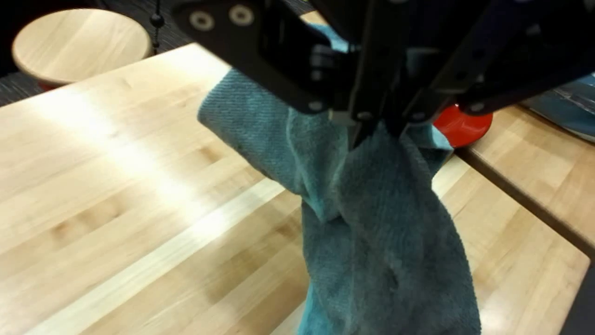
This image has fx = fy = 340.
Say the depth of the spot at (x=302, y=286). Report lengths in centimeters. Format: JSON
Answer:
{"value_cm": 29.0}
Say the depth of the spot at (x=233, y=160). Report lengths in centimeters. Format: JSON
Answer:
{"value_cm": 35.2}
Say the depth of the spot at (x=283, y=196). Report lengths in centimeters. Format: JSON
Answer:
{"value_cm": 33.6}
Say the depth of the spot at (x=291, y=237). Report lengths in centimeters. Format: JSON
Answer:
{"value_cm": 31.3}
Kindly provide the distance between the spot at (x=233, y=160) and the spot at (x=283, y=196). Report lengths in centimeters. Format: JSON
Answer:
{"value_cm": 6.5}
